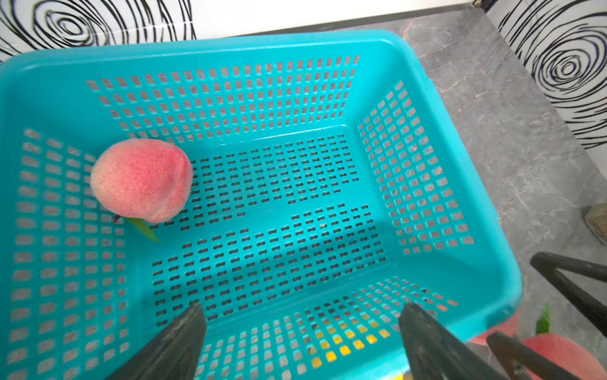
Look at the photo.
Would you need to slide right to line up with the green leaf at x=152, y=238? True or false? false
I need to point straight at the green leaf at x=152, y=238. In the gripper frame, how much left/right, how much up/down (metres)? 0.157 m left, 0.054 m down
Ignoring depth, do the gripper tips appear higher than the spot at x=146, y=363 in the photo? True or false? true
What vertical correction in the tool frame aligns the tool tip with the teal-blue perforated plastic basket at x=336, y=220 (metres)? 0.061 m down
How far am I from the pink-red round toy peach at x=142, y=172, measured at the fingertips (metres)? approx. 0.176 m
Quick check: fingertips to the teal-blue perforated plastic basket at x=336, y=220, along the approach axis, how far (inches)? approx. 6.2 in
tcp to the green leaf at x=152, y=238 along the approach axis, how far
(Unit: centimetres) approx. 11.8 cm
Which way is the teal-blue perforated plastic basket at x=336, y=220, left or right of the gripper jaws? right
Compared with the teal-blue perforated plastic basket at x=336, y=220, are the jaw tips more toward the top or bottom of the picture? bottom
